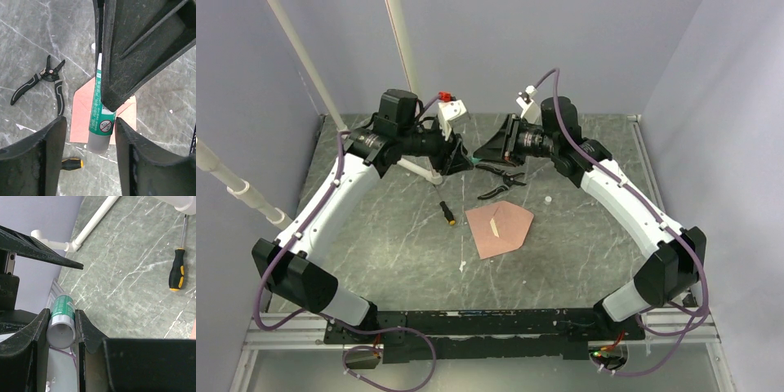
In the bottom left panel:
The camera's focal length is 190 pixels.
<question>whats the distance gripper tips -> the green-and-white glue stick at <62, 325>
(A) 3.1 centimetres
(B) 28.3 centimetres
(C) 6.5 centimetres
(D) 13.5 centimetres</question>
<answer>A</answer>
